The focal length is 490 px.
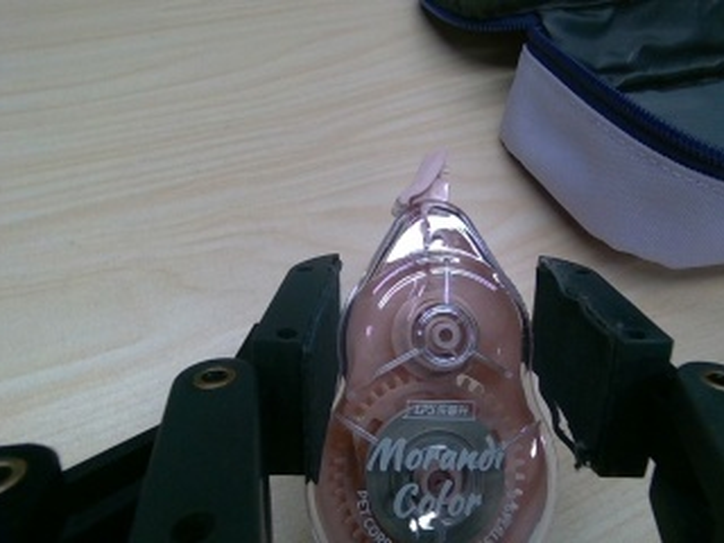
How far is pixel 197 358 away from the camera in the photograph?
0.460 ft

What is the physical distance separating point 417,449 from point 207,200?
13.0cm

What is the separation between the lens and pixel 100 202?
0.176 meters

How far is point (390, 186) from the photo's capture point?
181 millimetres

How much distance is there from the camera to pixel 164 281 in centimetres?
15.6

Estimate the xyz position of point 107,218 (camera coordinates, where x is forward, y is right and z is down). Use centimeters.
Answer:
(17.1, -8.6, -1.8)

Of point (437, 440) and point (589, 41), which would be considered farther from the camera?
point (589, 41)

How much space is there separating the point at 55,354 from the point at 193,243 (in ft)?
0.163

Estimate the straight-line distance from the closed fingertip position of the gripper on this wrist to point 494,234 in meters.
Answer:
0.065

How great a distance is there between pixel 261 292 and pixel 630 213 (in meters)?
0.112

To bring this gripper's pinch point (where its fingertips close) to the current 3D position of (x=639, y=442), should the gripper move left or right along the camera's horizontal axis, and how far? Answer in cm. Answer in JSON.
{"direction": "right", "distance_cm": 2.4}

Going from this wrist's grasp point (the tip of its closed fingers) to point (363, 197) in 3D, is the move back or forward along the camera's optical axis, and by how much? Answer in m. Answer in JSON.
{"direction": "forward", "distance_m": 0.066}

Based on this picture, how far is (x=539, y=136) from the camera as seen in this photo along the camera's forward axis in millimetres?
163

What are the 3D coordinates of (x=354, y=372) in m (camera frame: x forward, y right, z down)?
(0.088, -0.001, 0.018)

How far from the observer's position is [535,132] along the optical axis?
165 millimetres

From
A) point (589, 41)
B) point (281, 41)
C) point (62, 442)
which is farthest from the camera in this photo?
point (281, 41)

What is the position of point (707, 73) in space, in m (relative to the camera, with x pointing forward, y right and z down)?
(0.208, 0.155, -0.089)

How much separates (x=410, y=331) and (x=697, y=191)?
91 mm

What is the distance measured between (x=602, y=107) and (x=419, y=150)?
75 millimetres

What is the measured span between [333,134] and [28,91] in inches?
5.18

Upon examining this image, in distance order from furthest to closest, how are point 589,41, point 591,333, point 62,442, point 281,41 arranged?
point 281,41 > point 589,41 > point 62,442 > point 591,333

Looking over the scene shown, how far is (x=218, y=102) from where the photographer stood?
0.694 ft

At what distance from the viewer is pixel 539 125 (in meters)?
0.162

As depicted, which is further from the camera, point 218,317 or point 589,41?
point 589,41

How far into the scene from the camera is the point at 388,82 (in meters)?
0.223

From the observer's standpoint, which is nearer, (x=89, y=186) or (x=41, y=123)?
(x=89, y=186)

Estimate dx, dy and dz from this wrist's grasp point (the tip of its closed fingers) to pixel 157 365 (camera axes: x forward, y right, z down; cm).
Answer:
(2.8, -7.5, 1.9)
